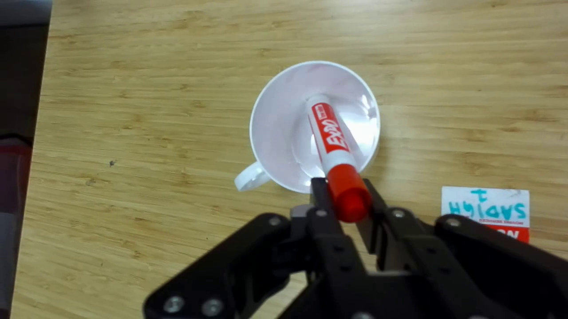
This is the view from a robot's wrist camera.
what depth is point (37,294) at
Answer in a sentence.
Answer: Relative to the camera, point (37,294) sits at a depth of 35.6 centimetres.
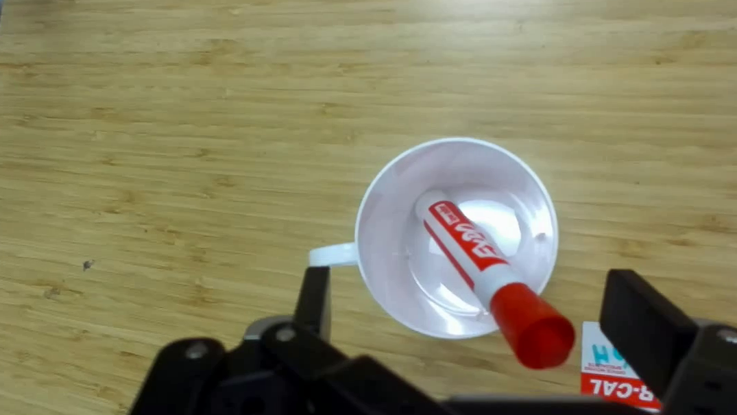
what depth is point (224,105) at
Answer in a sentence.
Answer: Relative to the camera, point (224,105) sits at a depth of 32.0 centimetres.
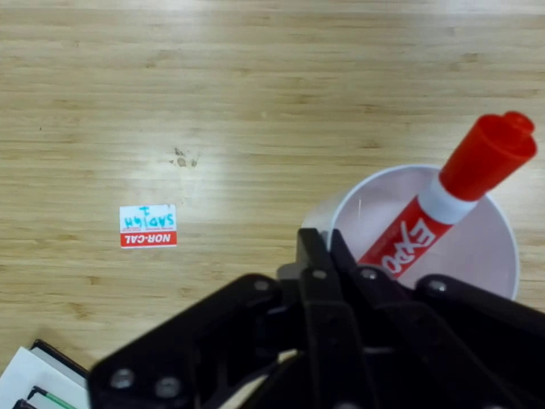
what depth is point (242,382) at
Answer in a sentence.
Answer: Relative to the camera, point (242,382) sits at a depth of 11.4 centimetres.
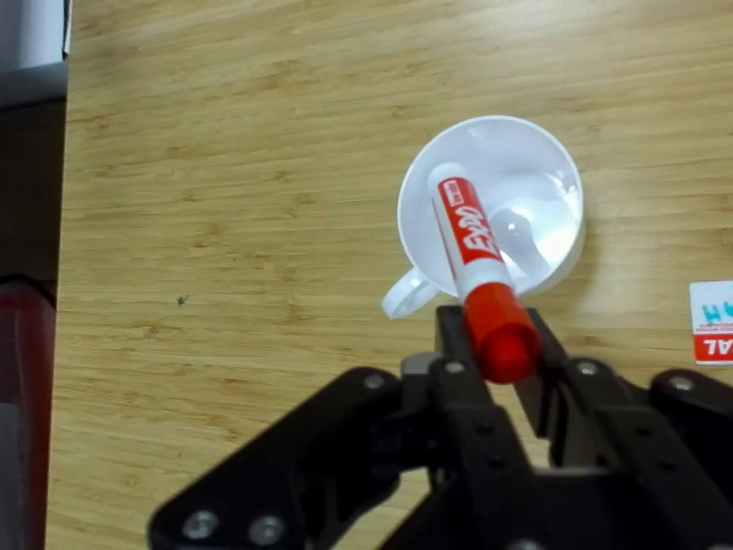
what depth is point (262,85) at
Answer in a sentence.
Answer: Relative to the camera, point (262,85) sits at a depth of 37.0 centimetres.
